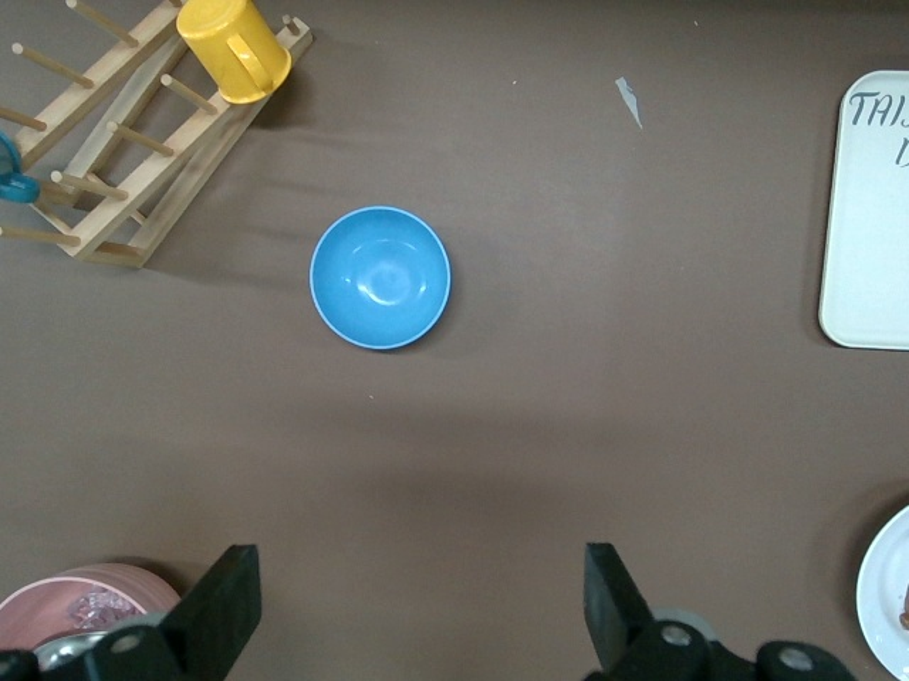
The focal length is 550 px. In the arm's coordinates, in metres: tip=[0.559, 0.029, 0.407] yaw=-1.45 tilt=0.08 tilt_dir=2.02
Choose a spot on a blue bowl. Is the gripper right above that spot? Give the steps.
Blue bowl: at (379, 273)
Where the gripper would land: (478, 362)
Offset right in the image: about -0.097 m
Offset up in the image: about 0.094 m
Image right, in the arm's axes = (cos(yaw), sin(yaw)) = (cos(-1.45), sin(-1.45)) = (0.121, -0.993)
Image up, in the arm's axes = (-sin(yaw), cos(yaw)) = (0.993, 0.121)
Move = offset right * image right + offset up * image up = -0.097 * (0.121, -0.993) + 0.094 * (0.993, 0.121) = (0.082, 0.108) m
Goal = tip + move = (0.559, 0.029) + (0.082, 0.108) = (0.641, 0.137) m
Length of the move = sqrt(0.082^2 + 0.108^2) = 0.136 m
Lined up (within 0.02 m)? 0.136 >= 0.02, so no
